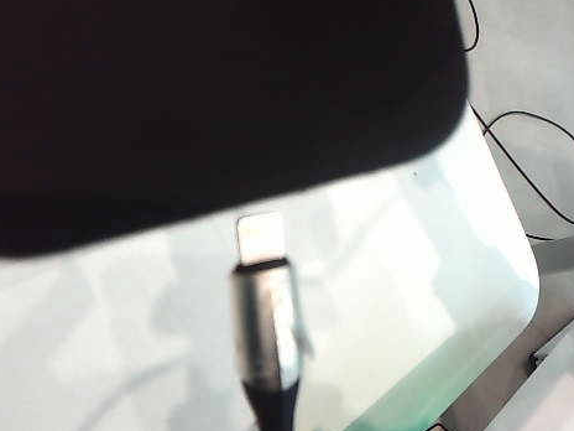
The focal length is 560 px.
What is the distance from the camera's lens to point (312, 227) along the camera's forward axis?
32.3cm

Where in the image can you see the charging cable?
(269, 328)

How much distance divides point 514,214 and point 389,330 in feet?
0.524

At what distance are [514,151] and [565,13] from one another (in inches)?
29.04

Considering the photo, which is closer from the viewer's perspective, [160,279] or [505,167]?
[160,279]

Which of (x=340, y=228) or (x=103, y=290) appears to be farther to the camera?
(x=340, y=228)

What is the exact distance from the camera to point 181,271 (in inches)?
10.70

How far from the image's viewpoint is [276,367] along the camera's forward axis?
3.37 inches

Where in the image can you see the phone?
(182, 69)

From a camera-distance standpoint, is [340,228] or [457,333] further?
[457,333]

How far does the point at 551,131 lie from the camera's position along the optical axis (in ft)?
5.325

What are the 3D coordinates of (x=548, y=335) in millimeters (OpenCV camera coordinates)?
(659, 301, 1360)

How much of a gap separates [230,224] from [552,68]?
1.740 metres

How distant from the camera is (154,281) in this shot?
0.263m

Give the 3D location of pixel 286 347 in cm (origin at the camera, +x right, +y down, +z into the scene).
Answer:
(0.0, 2.0, 8.7)

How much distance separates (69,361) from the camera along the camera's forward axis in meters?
0.235

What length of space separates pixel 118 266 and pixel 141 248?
0.045 ft

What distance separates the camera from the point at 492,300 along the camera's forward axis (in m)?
0.386

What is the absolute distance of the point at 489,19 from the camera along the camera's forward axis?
5.257 ft
